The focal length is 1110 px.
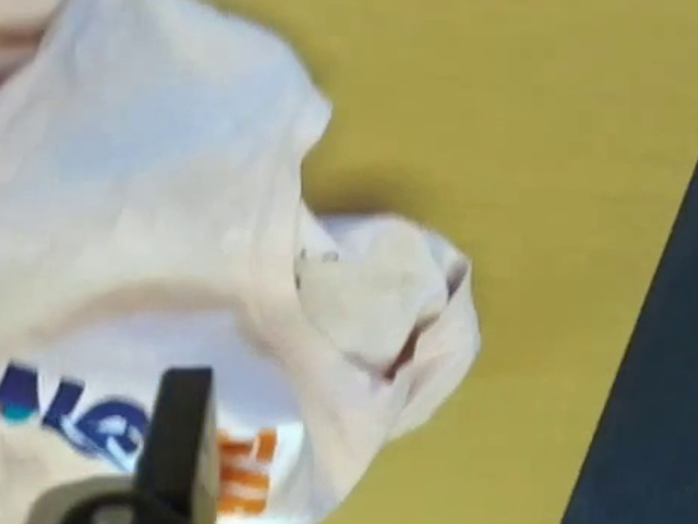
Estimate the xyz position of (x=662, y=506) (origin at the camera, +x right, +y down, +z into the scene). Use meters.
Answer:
(0.470, 0.368, 1.667)

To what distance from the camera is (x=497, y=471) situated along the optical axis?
0.560 metres

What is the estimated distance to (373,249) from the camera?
448 mm

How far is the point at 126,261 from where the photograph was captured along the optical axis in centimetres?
41.6

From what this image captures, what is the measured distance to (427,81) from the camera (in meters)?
0.449

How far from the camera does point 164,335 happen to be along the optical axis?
1.431ft

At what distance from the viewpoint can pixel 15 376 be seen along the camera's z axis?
41.5cm

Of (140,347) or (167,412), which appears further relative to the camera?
(140,347)

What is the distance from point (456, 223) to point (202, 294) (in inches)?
4.65

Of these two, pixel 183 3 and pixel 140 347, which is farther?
pixel 140 347

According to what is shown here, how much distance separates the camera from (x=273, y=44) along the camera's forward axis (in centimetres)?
39.9

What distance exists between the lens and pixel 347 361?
0.462 m

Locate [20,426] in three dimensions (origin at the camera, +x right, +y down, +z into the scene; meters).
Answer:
(-0.128, 0.064, 0.427)

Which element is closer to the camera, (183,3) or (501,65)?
(183,3)

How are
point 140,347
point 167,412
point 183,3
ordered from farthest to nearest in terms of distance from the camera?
point 140,347, point 183,3, point 167,412

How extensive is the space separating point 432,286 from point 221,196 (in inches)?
4.08

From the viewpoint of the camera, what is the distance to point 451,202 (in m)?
0.478

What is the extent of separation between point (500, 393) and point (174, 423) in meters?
0.412

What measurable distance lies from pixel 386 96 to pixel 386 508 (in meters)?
0.213

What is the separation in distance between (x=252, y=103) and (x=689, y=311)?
1201 mm

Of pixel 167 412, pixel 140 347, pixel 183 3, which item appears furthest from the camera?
pixel 140 347

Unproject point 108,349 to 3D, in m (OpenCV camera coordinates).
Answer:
(-0.093, 0.034, 0.427)
